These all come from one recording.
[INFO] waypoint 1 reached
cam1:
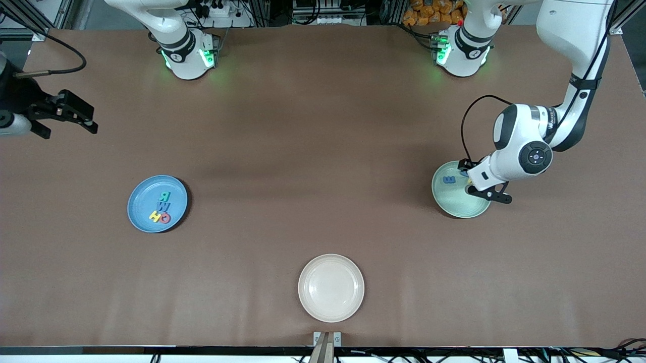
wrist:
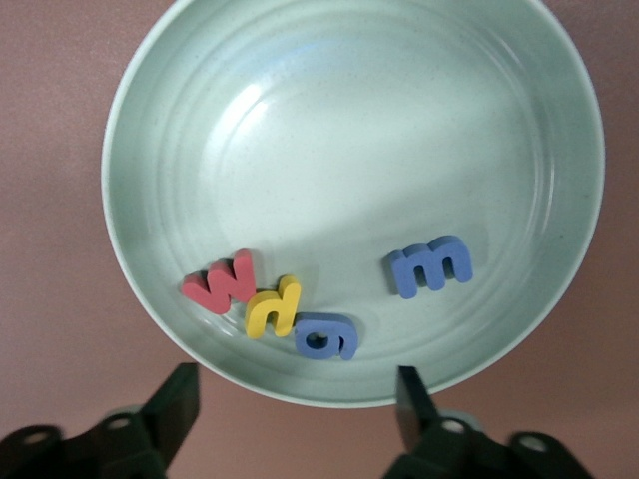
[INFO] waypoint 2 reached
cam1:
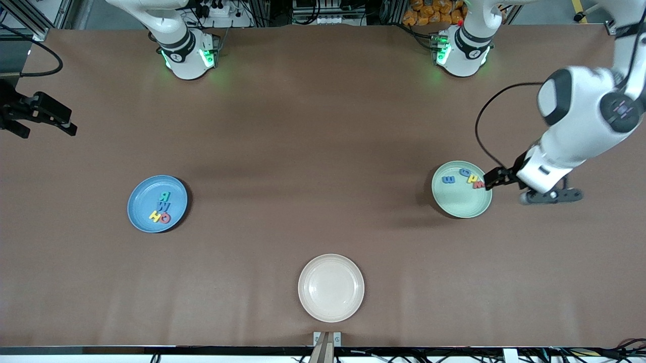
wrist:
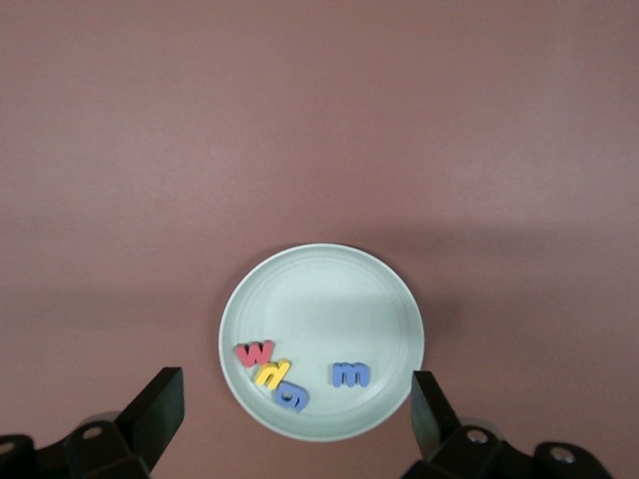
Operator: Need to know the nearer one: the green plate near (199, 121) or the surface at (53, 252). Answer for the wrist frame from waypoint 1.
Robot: The green plate near (199, 121).
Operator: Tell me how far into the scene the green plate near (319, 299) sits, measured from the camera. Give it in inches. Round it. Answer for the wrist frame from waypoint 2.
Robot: About 15 in.
